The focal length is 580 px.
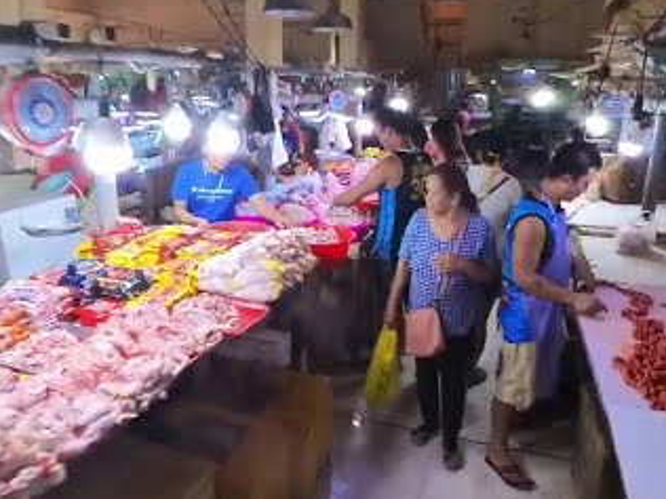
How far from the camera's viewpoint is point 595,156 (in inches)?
141

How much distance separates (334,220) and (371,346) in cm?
138

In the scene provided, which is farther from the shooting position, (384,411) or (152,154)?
(152,154)

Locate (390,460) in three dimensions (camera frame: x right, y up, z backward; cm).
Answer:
(44, -158, -444)

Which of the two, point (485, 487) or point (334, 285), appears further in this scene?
point (334, 285)

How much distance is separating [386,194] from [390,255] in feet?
2.04

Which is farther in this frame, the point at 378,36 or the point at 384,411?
the point at 378,36

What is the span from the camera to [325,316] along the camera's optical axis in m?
5.63

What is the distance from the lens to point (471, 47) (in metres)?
16.2

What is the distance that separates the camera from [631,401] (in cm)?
276

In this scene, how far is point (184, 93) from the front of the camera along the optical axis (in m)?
6.33

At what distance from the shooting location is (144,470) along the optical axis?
9.93 ft

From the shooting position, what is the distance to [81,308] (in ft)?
12.3

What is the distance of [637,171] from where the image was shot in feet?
26.0

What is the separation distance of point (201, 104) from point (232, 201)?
219 cm

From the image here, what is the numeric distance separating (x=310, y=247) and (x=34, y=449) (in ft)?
9.76

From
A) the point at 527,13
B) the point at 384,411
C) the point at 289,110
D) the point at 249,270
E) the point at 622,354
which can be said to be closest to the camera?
the point at 622,354

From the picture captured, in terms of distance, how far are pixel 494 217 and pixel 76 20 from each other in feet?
58.9

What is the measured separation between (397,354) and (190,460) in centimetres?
184

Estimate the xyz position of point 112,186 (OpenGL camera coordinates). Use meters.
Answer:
(-2.01, 0.58, -5.25)

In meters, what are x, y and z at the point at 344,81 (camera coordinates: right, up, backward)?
(0.21, 2.97, -10.03)

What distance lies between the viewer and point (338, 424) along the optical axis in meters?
4.90

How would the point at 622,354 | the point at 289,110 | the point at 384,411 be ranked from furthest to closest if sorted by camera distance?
the point at 289,110, the point at 384,411, the point at 622,354
